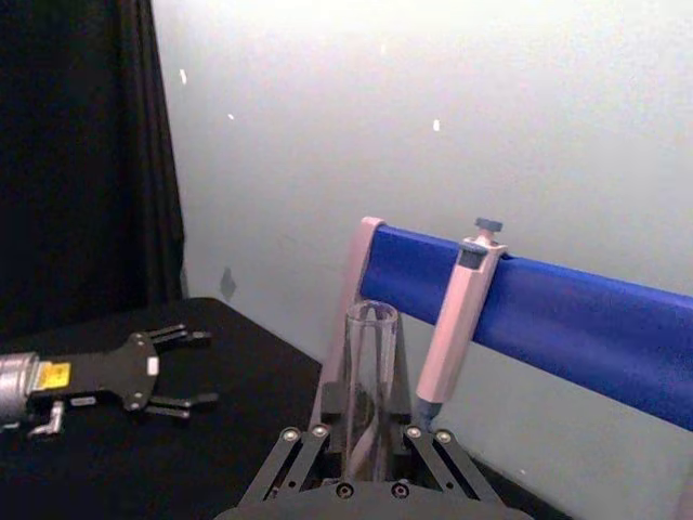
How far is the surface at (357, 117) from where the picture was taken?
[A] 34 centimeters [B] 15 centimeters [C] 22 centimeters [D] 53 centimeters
[D]
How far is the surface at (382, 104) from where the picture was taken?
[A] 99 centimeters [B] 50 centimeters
[B]
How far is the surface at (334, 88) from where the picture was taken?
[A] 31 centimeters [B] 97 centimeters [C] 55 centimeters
[C]
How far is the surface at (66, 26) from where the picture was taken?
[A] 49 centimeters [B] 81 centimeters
[B]
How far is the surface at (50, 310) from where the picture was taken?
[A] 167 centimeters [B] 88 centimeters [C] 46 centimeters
[B]
